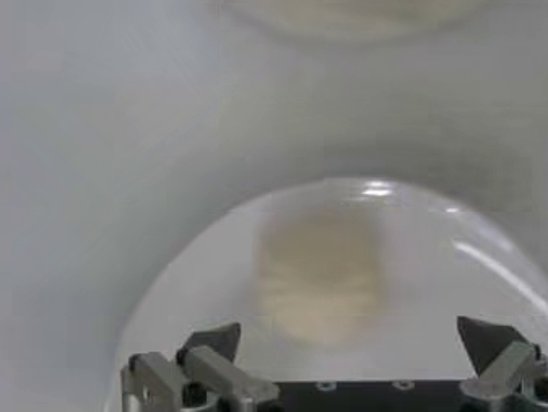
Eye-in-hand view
**Question:** What distance separates the surface at (x=207, y=284) from the camera?
**Answer:** 35.0 cm.

**Question:** Roughly how far is the pale blurred bun at (x=321, y=277) from the surface at (x=165, y=210) in the actual scene?
**Answer:** 11.5 cm.

**Question:** What distance is the surface at (x=165, y=210) from the camera at?
**Answer:** 37.3 cm.

**Question:** Let me know the depth of the pale blurred bun at (x=321, y=277).
**Answer:** 35.8 cm.

**Question:** Guess how far the surface at (x=391, y=230) is from the lens.
**Answer:** 35.3 cm.

**Question:** Could you check if the surface at (x=296, y=287) is closer to the camera than 46 cm? Answer yes or no.
**Answer:** Yes.

